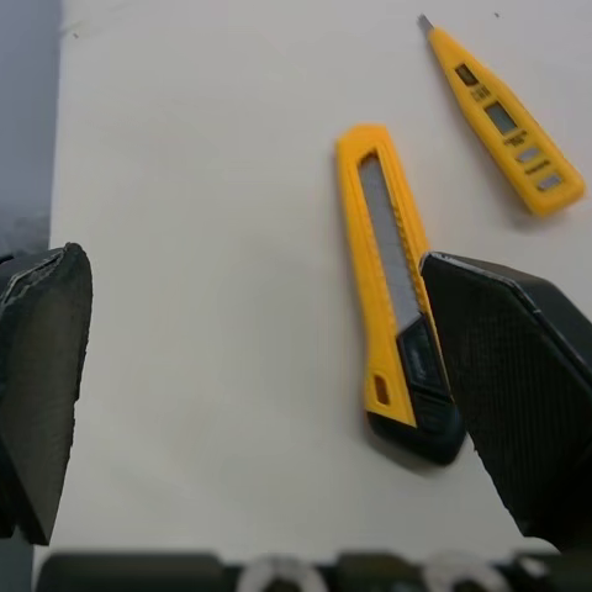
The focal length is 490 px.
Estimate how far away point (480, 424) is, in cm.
7.9
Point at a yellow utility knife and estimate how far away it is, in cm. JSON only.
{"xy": [410, 407], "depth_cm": 16.6}
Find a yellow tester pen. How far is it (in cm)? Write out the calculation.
Pixel: (528, 157)
Edge pixels: (473, 126), (514, 96)
Size in the image = sqrt((514 - 473)^2 + (126 - 96)^2) = 51 px
Actual size: about 2.1 cm
Distance from the camera = focal length * actual size / size in the image = 490 * 2.1 / 51 = 20.2 cm
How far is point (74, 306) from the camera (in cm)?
8.6
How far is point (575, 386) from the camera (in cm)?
5.8
